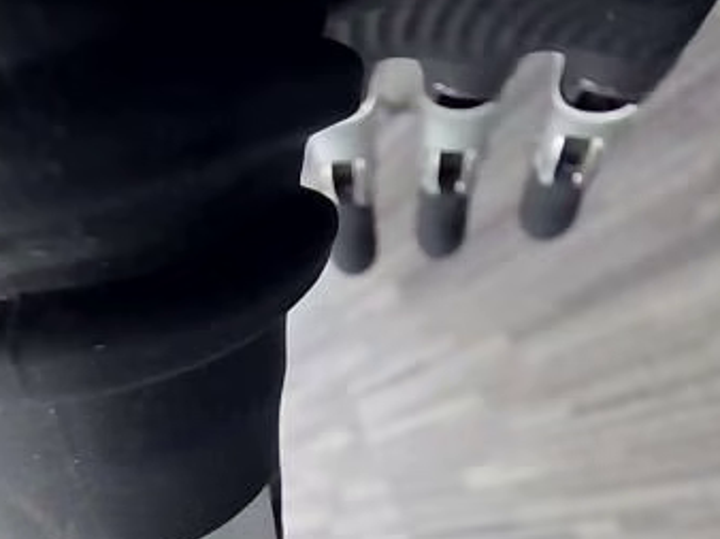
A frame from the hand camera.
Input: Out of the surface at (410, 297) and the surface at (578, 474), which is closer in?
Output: The surface at (578, 474) is nearer the lens.
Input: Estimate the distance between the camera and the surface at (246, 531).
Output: Depth: 6.9 cm.
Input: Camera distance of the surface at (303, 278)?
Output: The depth is 6.1 cm.
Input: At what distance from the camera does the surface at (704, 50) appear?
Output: Roughly 60.9 cm.
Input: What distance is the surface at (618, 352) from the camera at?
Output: The depth is 74.3 cm.
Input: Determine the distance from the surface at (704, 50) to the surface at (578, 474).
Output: My estimate is 52.7 cm.
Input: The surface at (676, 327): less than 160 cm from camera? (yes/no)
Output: yes
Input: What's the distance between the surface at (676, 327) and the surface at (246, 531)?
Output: roughly 70.8 cm
